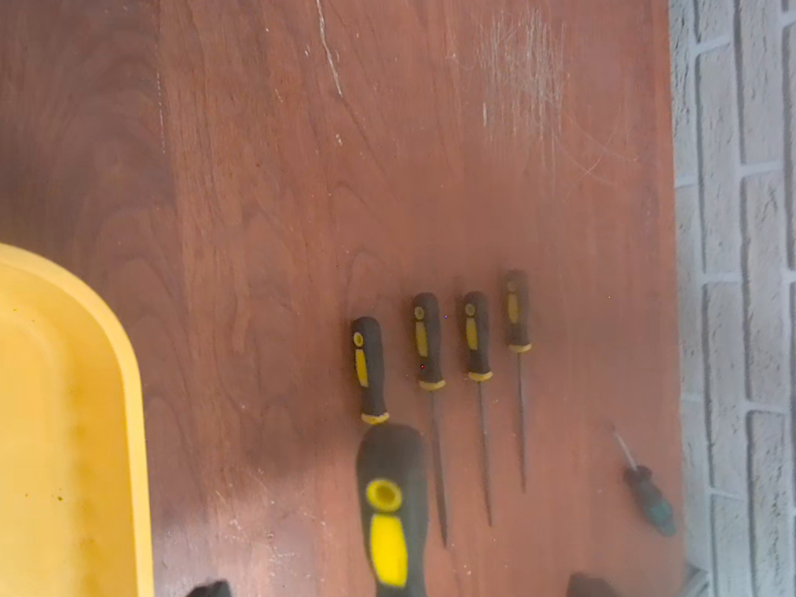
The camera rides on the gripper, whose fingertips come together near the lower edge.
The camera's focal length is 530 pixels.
Looking at the image, does the small screwdriver at (x=475, y=303) sit to the right of the end effector?
Yes
How far away along the pointing direction is the small screwdriver at (x=475, y=303) from the gripper fingertips, in mm?
276 mm
